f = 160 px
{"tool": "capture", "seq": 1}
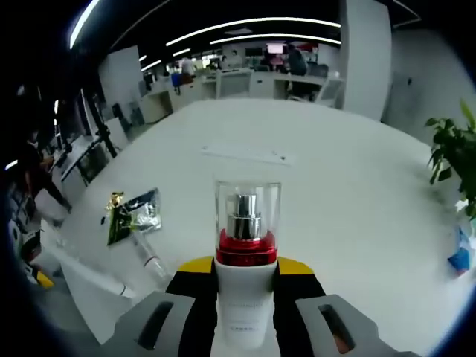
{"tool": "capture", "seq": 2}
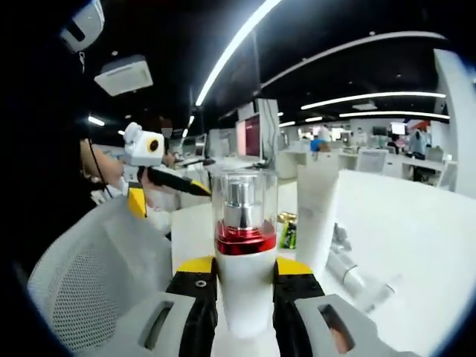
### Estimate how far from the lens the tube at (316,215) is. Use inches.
I'd say 5.5 in.

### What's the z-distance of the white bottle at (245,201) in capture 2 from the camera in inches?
That's 3.2 in.

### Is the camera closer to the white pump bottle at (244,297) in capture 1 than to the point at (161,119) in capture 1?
Yep

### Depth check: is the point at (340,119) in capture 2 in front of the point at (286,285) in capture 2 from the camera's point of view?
Nope

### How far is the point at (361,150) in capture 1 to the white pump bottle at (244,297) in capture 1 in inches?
I get 20.8 in.

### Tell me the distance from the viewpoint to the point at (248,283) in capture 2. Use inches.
3.2 in, roughly.

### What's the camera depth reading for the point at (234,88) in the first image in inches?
About 58.0 in.

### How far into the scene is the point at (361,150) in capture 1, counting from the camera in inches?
Its depth is about 15.9 in.

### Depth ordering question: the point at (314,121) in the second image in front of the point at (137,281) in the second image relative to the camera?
Nope

